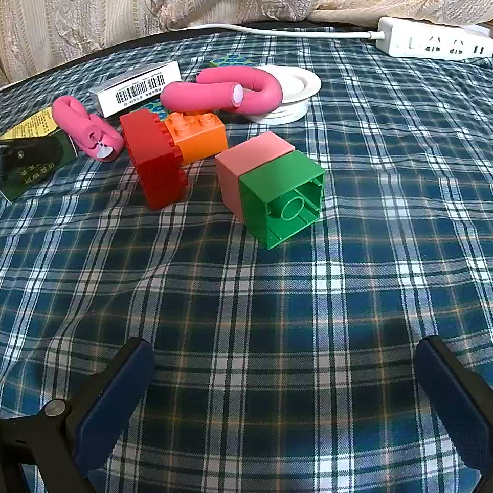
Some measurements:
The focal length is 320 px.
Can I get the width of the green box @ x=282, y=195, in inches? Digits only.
1.5

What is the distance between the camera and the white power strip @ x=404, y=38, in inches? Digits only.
11.0

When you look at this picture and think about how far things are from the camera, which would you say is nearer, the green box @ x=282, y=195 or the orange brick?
green box

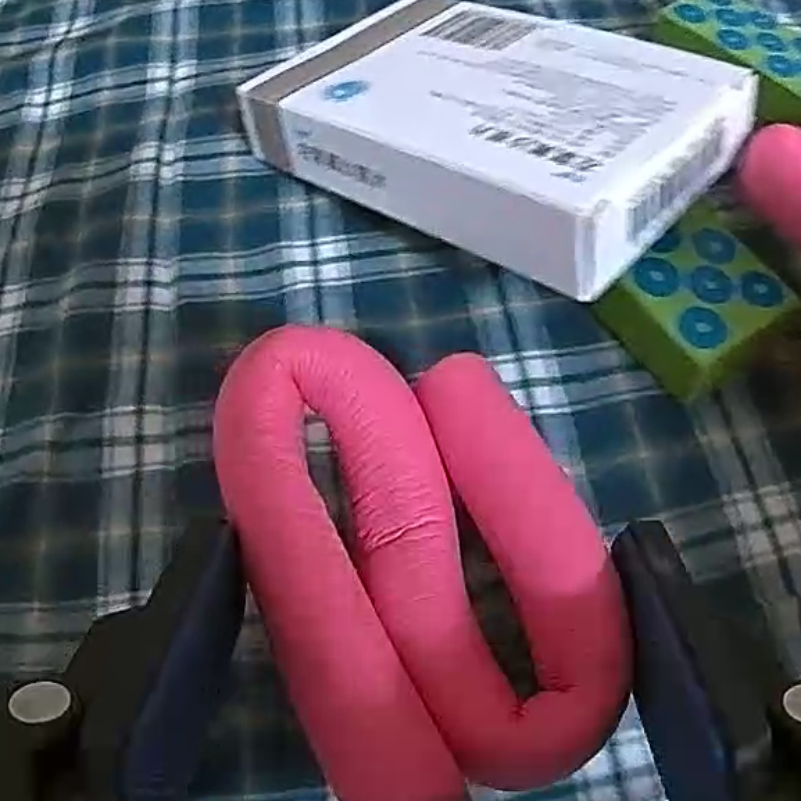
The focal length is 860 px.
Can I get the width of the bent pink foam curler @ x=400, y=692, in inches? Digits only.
1.7

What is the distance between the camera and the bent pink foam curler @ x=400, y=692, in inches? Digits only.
3.8

